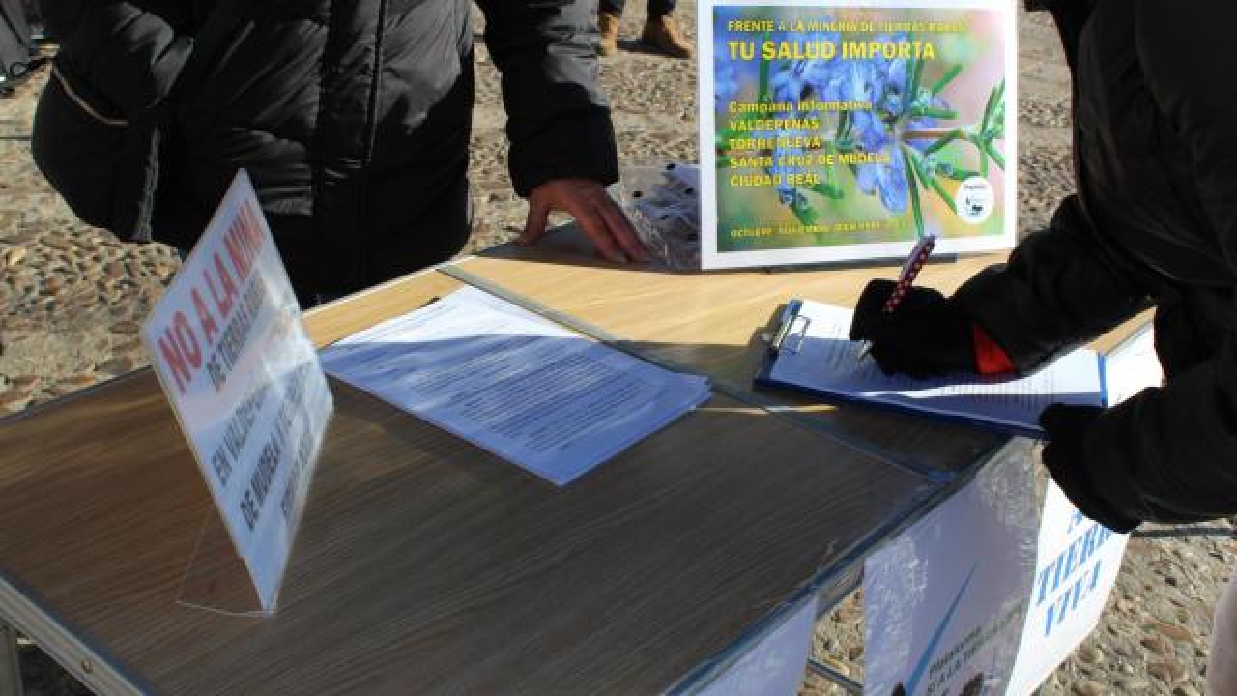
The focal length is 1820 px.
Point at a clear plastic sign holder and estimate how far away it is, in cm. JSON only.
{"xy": [240, 403], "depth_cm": 130.5}
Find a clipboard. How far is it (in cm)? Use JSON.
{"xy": [793, 343], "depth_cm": 165.1}
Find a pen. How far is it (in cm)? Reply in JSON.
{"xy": [905, 281], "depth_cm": 159.6}
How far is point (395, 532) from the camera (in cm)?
137.3
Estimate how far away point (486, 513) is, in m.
1.40
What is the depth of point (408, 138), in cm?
180.6
